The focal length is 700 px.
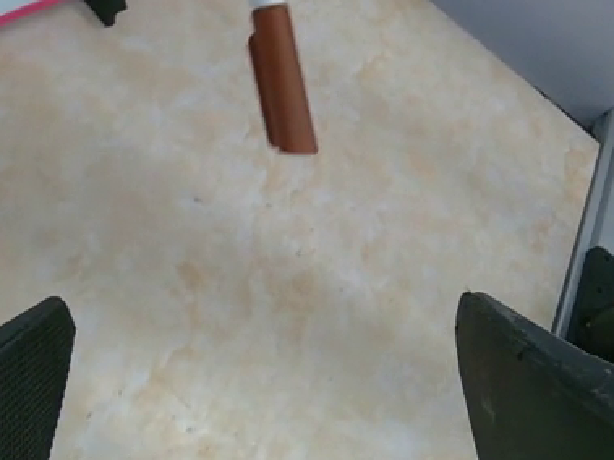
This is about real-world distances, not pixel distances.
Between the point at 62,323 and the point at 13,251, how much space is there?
0.305 meters

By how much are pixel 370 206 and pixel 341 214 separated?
3.1 centimetres

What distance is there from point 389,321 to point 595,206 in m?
0.302

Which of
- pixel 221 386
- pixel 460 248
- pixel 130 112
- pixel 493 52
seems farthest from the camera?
pixel 493 52

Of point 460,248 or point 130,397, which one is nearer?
point 130,397

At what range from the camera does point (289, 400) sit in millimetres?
460

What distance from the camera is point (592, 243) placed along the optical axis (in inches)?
26.81

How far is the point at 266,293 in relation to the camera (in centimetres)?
48.5

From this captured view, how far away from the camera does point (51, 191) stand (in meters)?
0.440

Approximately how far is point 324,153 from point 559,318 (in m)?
0.251

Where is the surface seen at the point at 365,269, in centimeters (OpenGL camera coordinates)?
(4.3, -3.0, -53.8)

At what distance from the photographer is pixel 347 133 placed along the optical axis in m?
0.591

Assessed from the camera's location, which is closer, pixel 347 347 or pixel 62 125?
pixel 62 125

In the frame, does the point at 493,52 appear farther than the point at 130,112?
Yes

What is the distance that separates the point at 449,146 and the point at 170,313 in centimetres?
32.3

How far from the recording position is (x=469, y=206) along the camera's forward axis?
2.050 feet

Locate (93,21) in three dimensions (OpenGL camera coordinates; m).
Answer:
(-0.161, 0.156, -0.512)

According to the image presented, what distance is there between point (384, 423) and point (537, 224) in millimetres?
271

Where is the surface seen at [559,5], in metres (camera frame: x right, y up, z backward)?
(0.266, 0.237, -0.751)

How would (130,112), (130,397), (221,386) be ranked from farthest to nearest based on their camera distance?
(130,112) > (221,386) > (130,397)

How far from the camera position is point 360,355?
1.650 feet

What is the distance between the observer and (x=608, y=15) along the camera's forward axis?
74.1 cm

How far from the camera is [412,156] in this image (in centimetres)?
61.7
